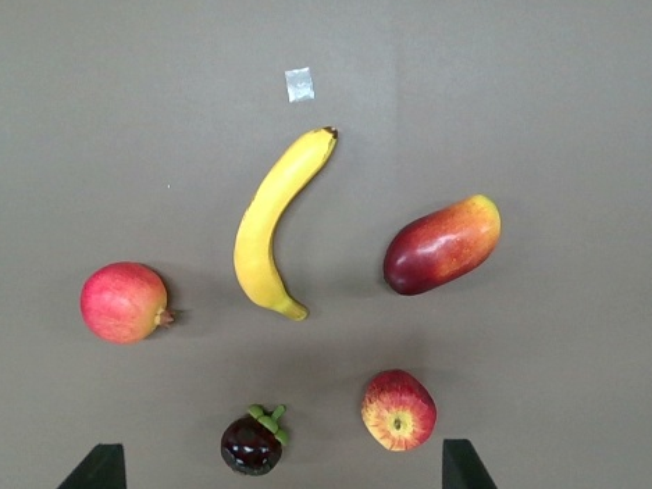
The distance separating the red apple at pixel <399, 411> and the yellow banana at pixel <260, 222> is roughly 21.8 cm.
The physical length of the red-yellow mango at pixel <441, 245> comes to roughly 11.6 cm.
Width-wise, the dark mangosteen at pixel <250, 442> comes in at 6.5 cm.
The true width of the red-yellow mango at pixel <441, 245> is 6.3 cm.
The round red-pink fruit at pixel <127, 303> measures 7.9 cm across.
